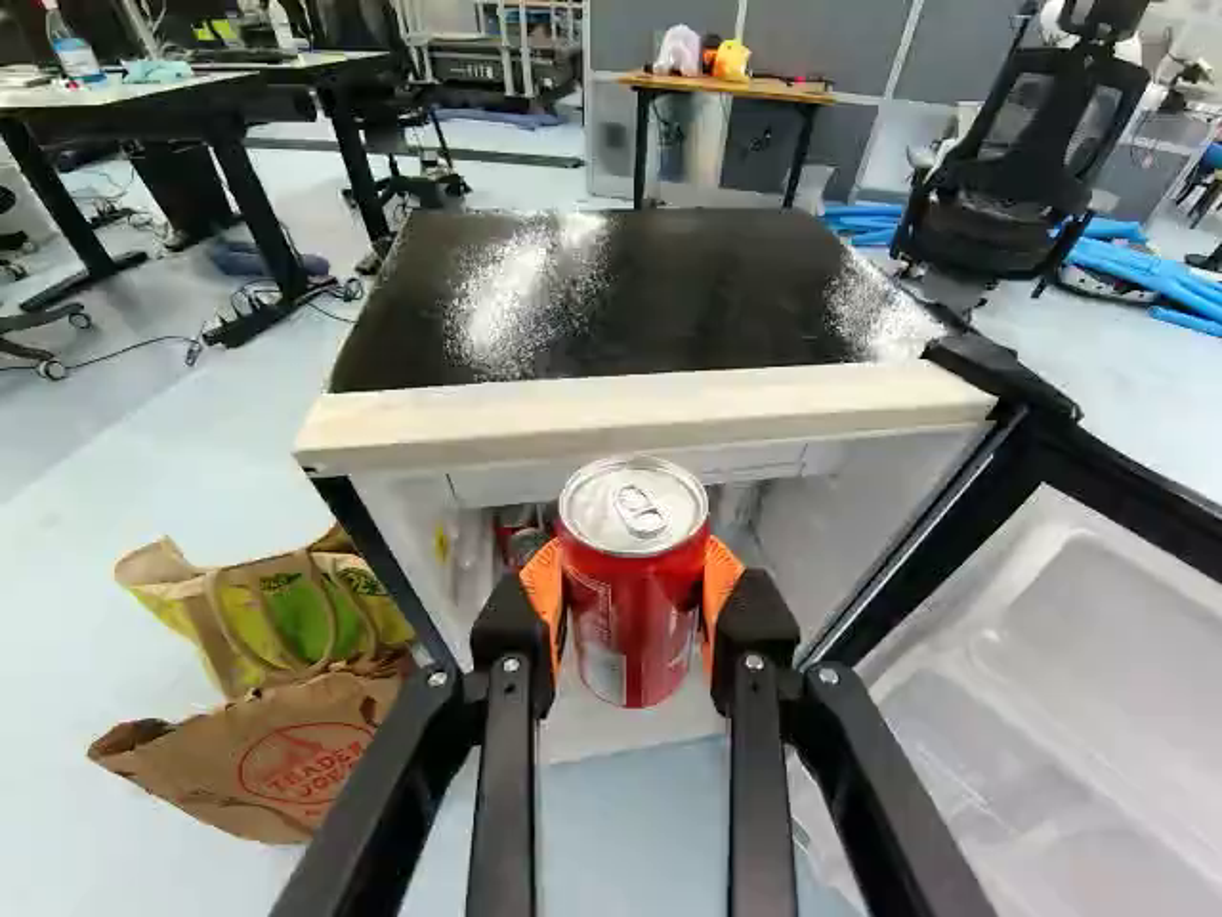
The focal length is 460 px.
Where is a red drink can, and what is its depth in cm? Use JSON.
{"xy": [634, 598], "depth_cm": 15.9}
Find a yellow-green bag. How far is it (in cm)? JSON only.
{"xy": [289, 619], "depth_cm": 83.6}
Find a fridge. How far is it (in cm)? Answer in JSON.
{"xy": [631, 287], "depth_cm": 38.8}
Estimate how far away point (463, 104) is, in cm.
441.0
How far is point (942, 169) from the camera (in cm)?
150.9
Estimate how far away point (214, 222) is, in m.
2.497
